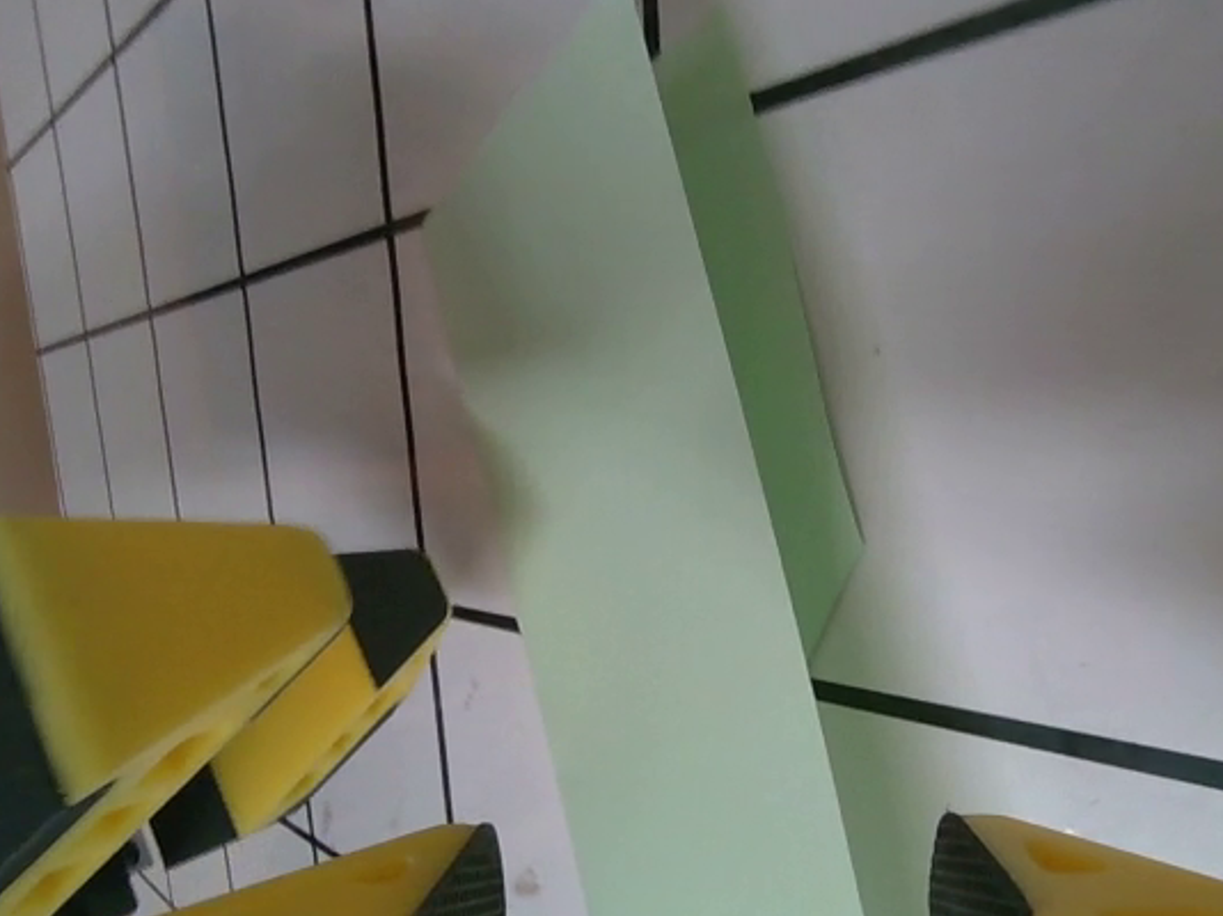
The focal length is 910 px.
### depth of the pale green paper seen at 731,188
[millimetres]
156 mm.

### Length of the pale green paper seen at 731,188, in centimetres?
10.1 cm.

